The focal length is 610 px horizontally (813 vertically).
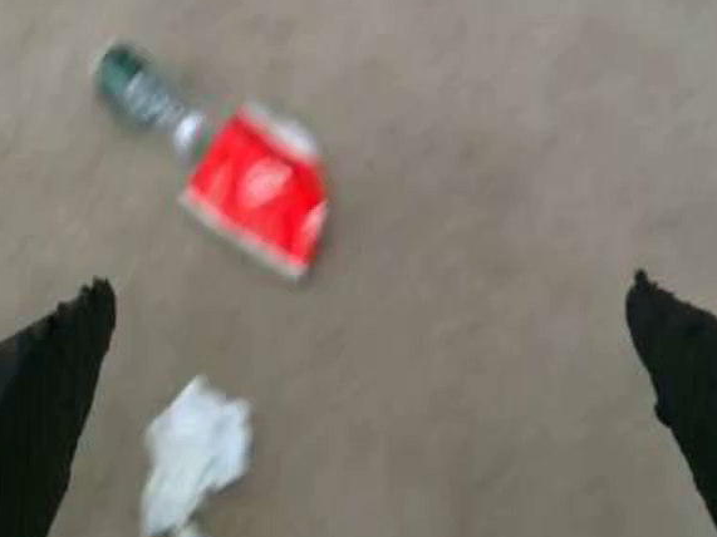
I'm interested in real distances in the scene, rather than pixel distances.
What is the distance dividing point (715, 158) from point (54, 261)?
0.648 meters

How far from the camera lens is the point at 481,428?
1.561 ft

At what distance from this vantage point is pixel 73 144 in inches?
28.36

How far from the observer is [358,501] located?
0.459m

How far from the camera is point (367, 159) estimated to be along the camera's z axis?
2.087 ft

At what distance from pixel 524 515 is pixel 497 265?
174 mm

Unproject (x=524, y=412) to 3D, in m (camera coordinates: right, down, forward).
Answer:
(0.127, 0.084, 0.479)

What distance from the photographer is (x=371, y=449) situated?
18.83 inches

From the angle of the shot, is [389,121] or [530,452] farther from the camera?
[389,121]

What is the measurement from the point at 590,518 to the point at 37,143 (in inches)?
26.69

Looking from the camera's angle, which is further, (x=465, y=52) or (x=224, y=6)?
(x=224, y=6)

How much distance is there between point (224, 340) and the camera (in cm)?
54.8

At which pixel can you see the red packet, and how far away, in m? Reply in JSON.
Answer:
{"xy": [261, 188], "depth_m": 0.588}

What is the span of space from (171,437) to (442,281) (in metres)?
0.253

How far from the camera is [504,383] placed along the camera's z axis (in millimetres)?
493

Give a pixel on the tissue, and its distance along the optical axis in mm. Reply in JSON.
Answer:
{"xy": [195, 458], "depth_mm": 471}

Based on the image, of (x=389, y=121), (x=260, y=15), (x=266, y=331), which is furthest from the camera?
(x=260, y=15)

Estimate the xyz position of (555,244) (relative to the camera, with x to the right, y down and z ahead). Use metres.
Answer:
(0.172, -0.015, 0.553)

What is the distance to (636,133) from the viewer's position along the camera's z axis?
604mm

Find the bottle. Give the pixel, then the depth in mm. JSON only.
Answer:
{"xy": [142, 88], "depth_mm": 684}
